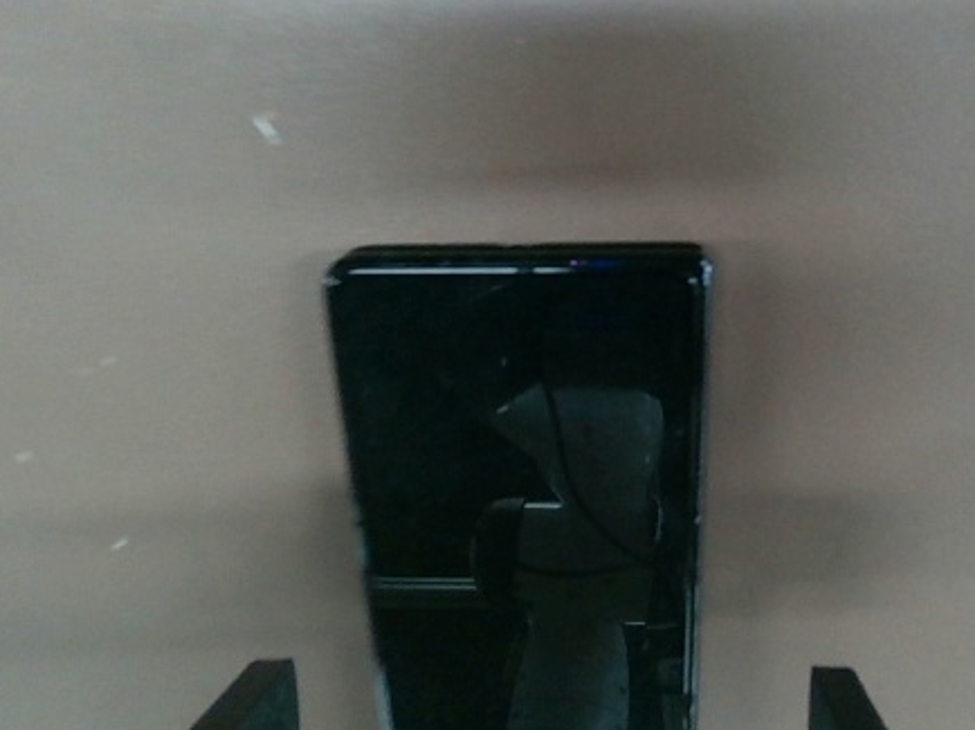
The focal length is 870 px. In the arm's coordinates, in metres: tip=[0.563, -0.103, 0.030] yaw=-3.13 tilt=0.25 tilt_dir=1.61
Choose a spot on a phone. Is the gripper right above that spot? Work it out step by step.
Phone: at (520, 382)
Spot straight below the gripper: (564, 628)
Gap right in the picture ≈ -0.006 m
Gap up in the picture ≈ 0.055 m
Picture right, in the arm's axes = (cos(yaw), sin(yaw)) = (cos(-3.13), sin(-3.13)) = (-1.000, -0.012)
Picture up, in the arm's axes = (-sin(yaw), cos(yaw)) = (0.012, -1.000)
Move = gap right × picture right + gap up × picture up = -0.006 × (-1.000, -0.012) + 0.055 × (0.012, -1.000) = (0.007, -0.055) m
New position = tip + move = (0.563, -0.103) + (0.007, -0.055) = (0.570, -0.158) m
Distance to move = √(0.007² + (-0.055)²) = 0.055 m
Lined up (within 0.02 m)? 0.055 ≥ 0.02, so no
